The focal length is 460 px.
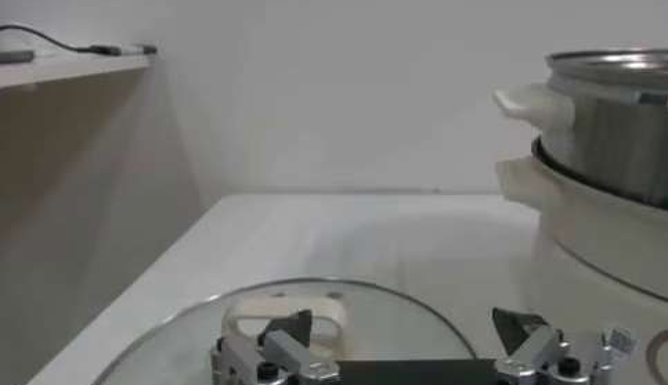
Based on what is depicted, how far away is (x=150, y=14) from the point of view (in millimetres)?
672

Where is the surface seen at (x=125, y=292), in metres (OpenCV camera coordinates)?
(-0.209, 0.101, 0.475)

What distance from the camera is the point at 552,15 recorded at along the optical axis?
1.914 ft

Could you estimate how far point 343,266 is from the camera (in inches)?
19.63

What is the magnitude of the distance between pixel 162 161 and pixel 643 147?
26.40 inches

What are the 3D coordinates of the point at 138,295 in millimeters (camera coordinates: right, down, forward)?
(-192, 103, 468)

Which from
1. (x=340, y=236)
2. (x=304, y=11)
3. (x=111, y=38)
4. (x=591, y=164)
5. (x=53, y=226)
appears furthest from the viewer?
(x=53, y=226)

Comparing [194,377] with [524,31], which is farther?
[524,31]

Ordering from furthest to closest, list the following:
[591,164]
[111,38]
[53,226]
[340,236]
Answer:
[53,226]
[111,38]
[340,236]
[591,164]

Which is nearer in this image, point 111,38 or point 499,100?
point 499,100

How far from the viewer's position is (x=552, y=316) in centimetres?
33.7

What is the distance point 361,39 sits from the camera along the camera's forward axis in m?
0.64

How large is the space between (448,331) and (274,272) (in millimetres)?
204

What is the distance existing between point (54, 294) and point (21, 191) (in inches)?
7.74

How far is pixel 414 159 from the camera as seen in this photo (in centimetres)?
68.2

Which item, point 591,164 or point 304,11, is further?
point 304,11

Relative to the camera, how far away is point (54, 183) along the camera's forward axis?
783mm

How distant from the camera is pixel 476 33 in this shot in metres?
0.61

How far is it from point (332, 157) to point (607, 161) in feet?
1.54

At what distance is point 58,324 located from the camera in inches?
35.01

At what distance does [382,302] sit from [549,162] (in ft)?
0.65

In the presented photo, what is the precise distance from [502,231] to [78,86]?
2.125ft

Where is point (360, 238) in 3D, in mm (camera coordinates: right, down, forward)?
(34, 57, 560)
